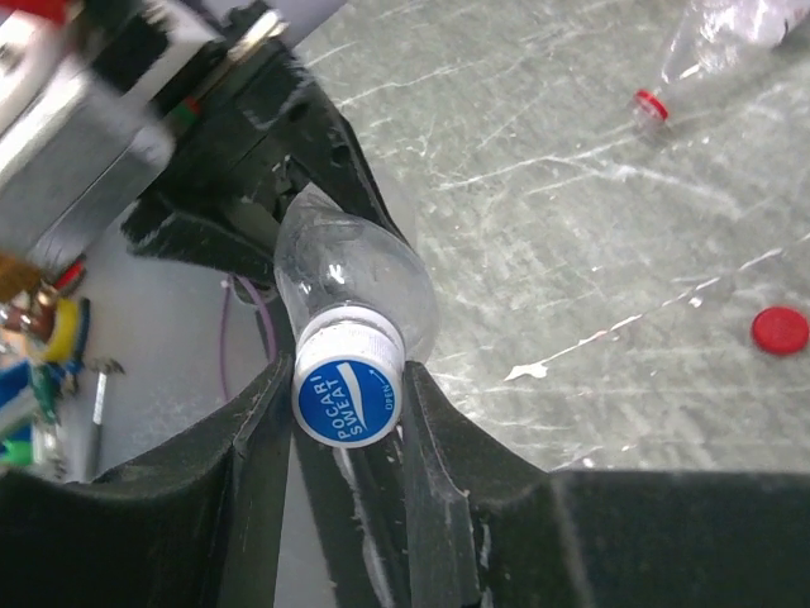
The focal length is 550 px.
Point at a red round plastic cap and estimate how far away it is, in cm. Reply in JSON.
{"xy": [782, 326], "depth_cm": 35.9}
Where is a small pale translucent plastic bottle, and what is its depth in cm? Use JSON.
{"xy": [729, 31], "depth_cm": 39.0}
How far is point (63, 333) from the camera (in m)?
0.772
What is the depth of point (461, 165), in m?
0.531
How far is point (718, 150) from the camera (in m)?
0.414
